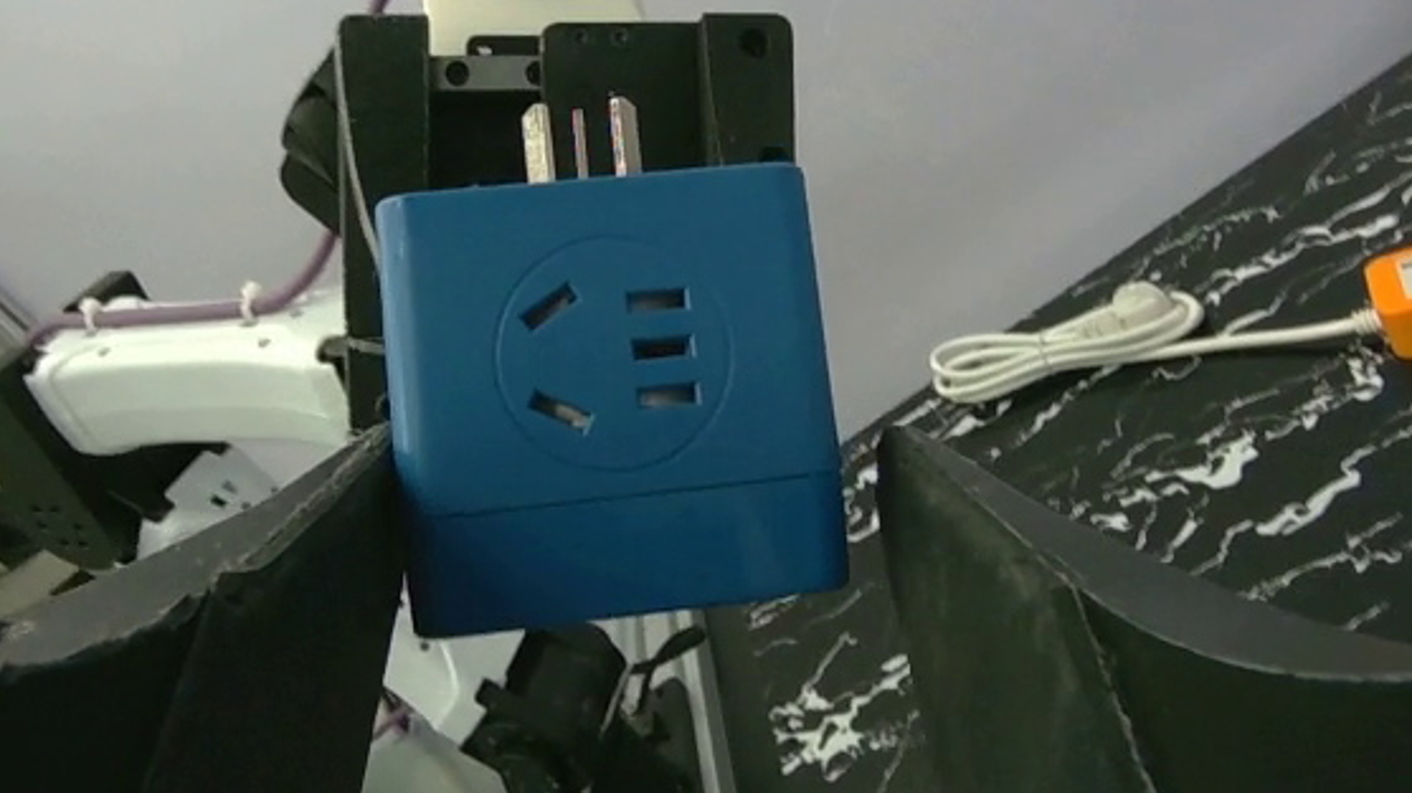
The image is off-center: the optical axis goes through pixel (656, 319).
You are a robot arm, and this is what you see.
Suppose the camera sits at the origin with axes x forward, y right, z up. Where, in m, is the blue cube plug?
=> [0.128, -0.006, -0.010]
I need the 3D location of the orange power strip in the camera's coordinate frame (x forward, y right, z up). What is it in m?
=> [0.492, 0.378, 0.019]
